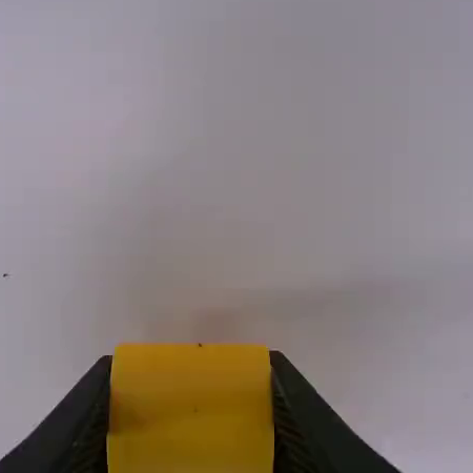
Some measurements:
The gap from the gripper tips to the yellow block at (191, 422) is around 0.8 in.
